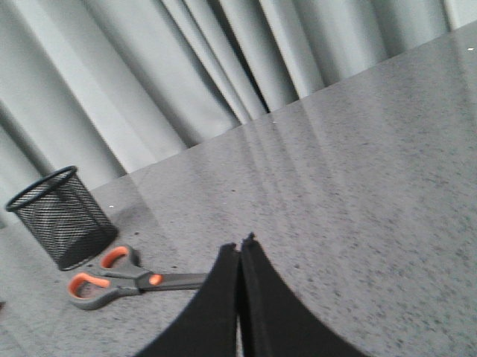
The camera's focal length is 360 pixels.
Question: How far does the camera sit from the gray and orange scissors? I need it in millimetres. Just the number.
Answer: 349

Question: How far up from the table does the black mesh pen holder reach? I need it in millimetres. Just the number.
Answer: 95

